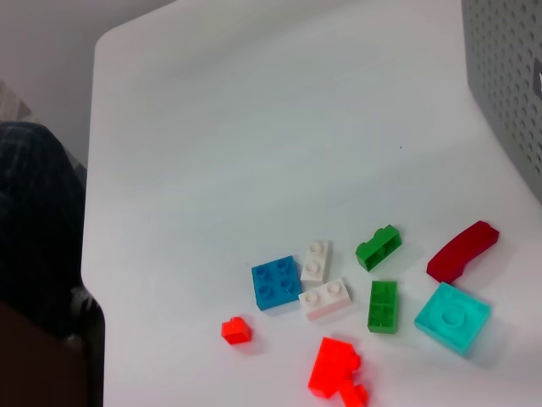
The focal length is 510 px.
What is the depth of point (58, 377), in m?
1.076
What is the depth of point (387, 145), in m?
0.406
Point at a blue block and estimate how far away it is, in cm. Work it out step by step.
Position in the image: (452, 317)
Edges: (438, 340), (467, 294)
Span in pixels = √((467 − 438)² + (340 − 294)²) = 54 px
Real span ≈ 3.3 cm
Distance = focal length × real span / span in pixels = 510 × 3.3 / 54 = 31.2 cm
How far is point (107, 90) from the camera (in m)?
0.592
